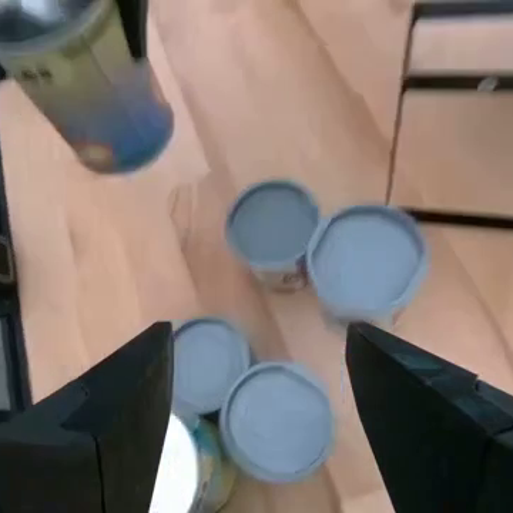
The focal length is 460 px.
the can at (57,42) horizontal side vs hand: left
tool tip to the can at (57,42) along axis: 12 cm
